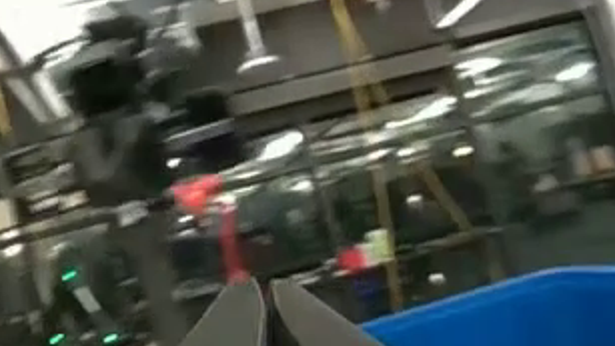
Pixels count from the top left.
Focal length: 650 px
Let me know whether the surface at [461, 43] is farther from the camera than 2.9 m.

yes

Is the gap between the camera and the surface at [299, 157] smaller than 3.5 m?

no

Please determine how far apart the surface at [343, 129] and the surface at [297, 59] are. Measure in meters.

approximately 0.73 m

